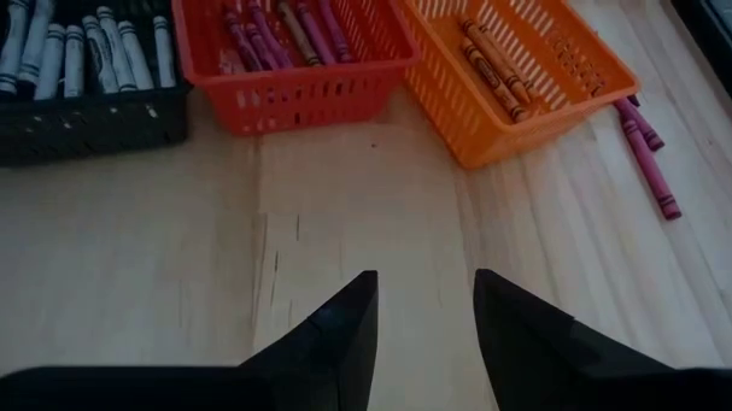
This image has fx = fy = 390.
**Question:** Stitching this image onto the left end of a panorama, would the orange tray near (549, 83) sit nearer the stitch line than the far edge? Answer in JSON.
**Answer:** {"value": "yes"}

**Question:** If this photo were mirrored left to right, would the part of the black tray near (83, 121) end up on the right half? Answer in JSON.
**Answer:** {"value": "yes"}

**Question:** Want the orange tray near (549, 83) closer to the image centre? Push it from which side, right or left? Answer in JSON.
**Answer:** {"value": "right"}

